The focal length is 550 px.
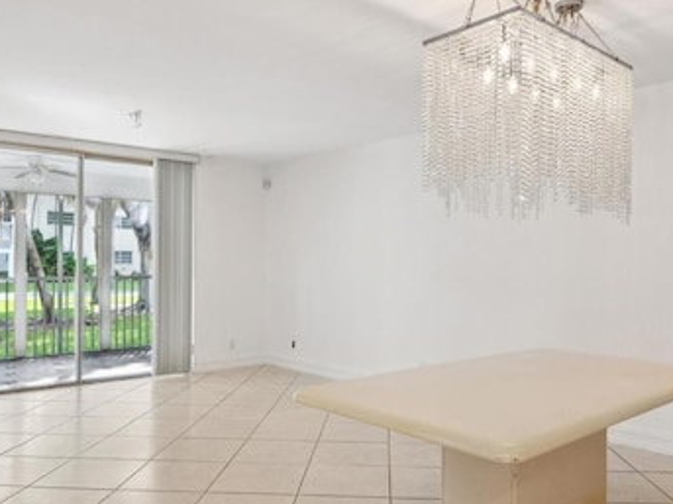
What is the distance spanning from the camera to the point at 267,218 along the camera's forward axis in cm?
642

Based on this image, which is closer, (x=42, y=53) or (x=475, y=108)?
(x=475, y=108)

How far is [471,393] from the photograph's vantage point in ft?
6.53

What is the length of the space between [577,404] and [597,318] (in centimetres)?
203

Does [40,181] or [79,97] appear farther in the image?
[40,181]

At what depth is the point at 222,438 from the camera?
12.2 feet

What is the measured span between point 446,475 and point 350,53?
2.19m

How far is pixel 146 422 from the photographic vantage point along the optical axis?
407 cm

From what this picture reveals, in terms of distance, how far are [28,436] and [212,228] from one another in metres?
2.85

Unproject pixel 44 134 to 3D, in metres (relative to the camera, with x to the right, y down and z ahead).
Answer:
(-2.56, -1.03, 4.94)

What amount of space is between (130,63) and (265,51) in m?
0.81

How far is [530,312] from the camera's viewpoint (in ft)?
13.1

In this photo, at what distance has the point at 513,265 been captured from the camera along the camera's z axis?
4.11 meters

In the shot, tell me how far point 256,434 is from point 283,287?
258cm

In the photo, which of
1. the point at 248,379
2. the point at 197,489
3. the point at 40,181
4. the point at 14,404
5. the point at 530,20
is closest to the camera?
the point at 530,20

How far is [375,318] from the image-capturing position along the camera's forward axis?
5212 millimetres

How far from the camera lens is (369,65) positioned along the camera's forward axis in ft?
10.6

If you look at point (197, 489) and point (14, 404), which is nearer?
point (197, 489)

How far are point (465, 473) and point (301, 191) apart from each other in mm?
4341

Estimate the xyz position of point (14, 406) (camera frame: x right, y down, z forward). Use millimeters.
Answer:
(-2589, 1253, 4505)

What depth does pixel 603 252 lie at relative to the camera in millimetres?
3611

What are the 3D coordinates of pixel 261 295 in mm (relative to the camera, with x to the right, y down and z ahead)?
(-855, 503, 6426)

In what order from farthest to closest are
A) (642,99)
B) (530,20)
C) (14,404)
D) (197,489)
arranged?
(14,404)
(642,99)
(197,489)
(530,20)
